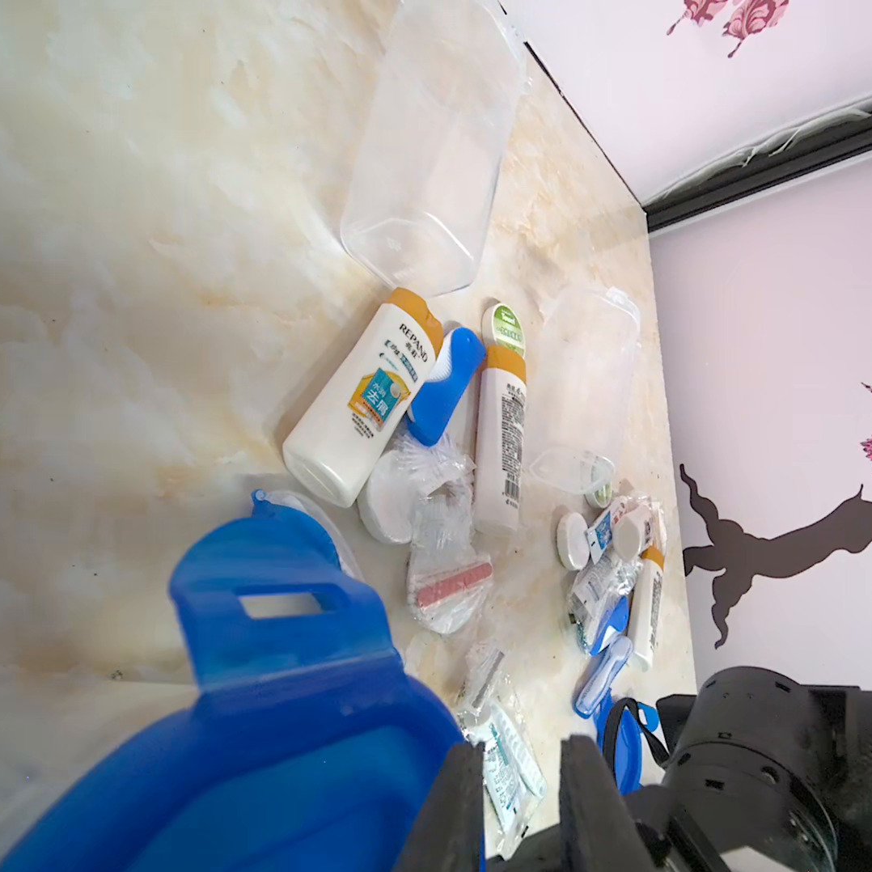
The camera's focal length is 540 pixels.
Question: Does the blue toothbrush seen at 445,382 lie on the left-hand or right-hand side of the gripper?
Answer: Left

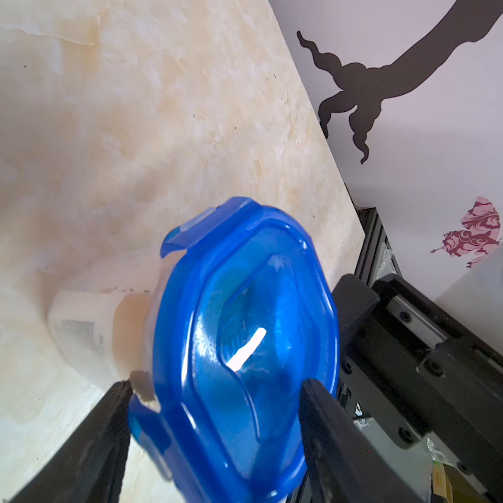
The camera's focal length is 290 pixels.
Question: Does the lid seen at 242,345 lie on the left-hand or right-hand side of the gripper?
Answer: Right

